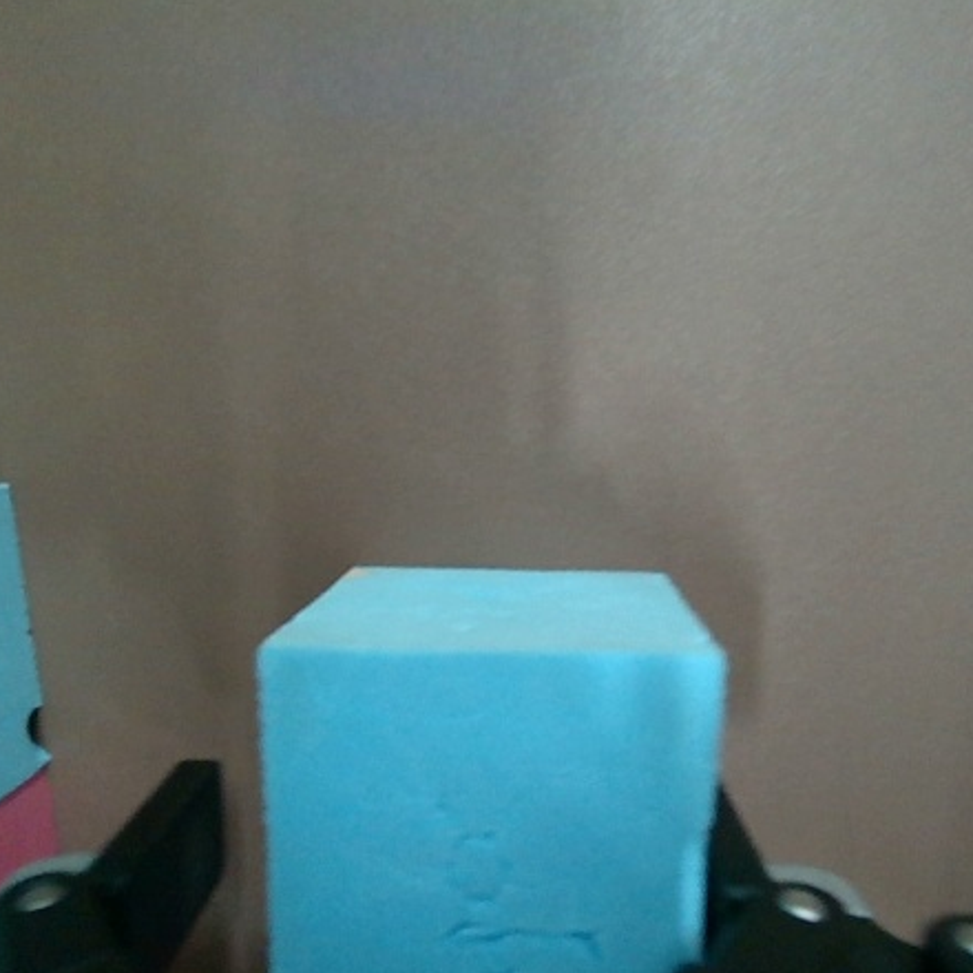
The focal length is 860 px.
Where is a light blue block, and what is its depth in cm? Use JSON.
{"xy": [492, 741], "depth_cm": 10.5}
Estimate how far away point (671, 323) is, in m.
0.162
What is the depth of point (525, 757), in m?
0.105
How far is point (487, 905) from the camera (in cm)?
10.9
